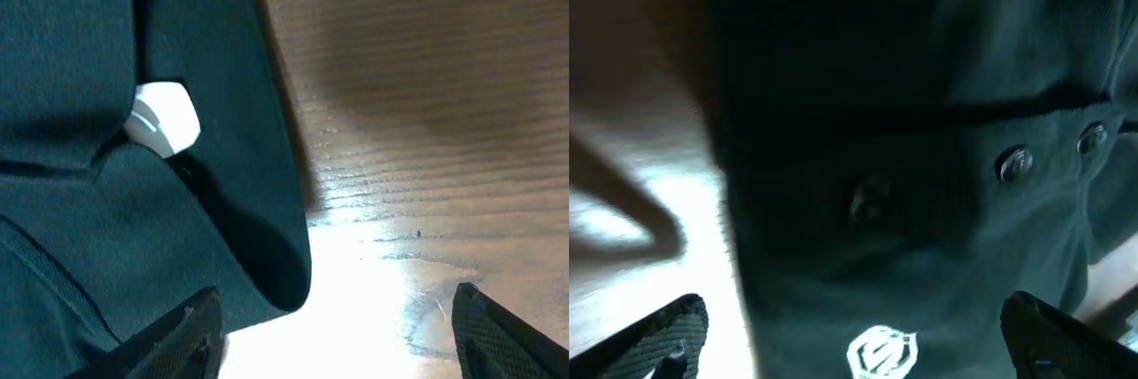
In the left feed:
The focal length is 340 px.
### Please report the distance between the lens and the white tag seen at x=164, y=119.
152 mm

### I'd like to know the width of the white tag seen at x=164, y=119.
34 mm

